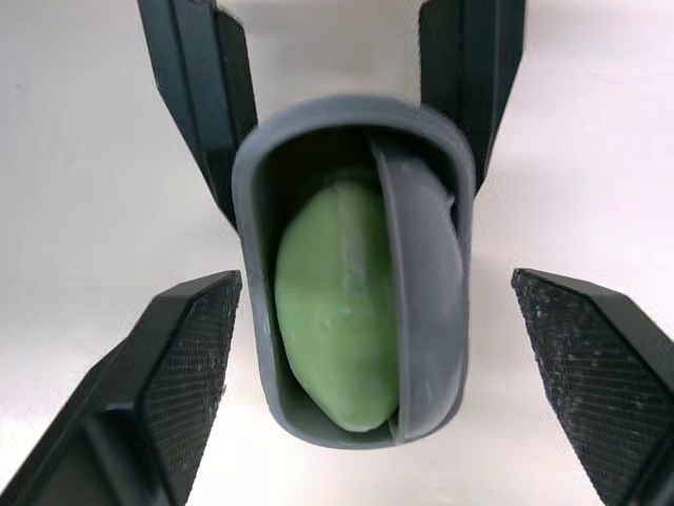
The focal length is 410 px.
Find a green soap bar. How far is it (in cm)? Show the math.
Location: (337, 307)
Endpoints: (323, 188), (349, 430)
Size in pixels = √((349 - 323)² + (430 - 188)²) = 243 px
Actual size ≈ 4.8 cm
Distance = focal length × actual size / size in pixels = 410 × 4.8 / 243 = 8.1 cm
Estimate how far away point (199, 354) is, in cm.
7.5
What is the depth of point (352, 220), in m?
0.075
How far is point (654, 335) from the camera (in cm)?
6.5
